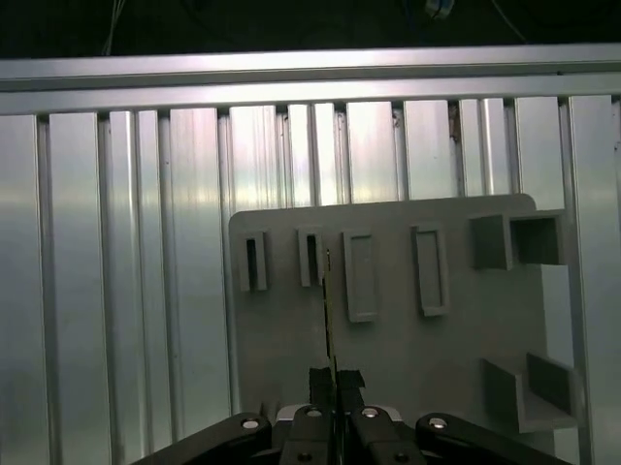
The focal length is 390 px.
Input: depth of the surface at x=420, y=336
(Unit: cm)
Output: 25.0 cm
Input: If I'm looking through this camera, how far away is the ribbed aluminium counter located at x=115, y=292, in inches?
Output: 9.9 in
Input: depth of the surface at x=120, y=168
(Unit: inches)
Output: 10.1 in
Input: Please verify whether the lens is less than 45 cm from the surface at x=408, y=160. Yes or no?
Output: yes
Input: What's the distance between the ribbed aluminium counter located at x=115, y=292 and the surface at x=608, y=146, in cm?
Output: 35.5 cm
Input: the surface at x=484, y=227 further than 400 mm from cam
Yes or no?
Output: no
